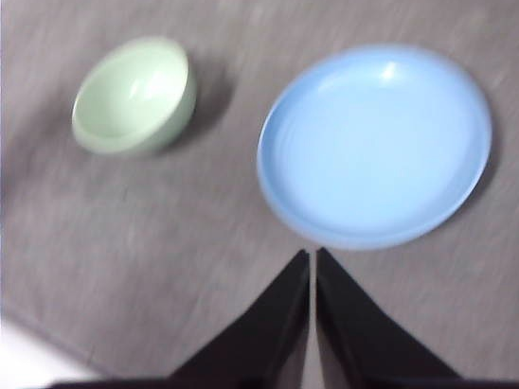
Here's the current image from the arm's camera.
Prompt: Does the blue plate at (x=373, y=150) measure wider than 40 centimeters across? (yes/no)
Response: no

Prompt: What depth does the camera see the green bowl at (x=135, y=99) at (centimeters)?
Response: 50.5

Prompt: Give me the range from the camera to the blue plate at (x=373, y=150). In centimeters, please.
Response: 39.1

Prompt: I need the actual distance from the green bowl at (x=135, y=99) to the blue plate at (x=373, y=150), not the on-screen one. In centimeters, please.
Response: 29.3

